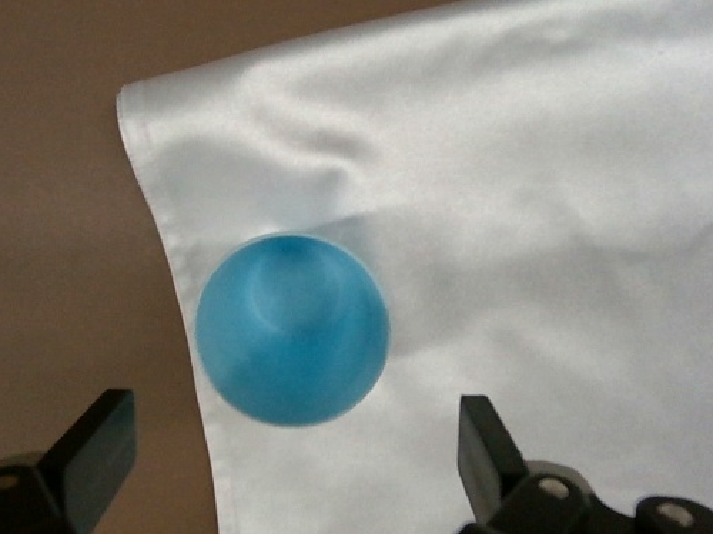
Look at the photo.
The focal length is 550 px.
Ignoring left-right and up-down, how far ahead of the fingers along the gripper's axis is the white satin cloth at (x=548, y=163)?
About 123mm along the axis.

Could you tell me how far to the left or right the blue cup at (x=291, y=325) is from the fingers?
For the blue cup at (x=291, y=325): 12mm left.

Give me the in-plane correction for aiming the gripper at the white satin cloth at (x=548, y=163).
120mm right and 76mm up, then it's aligned.

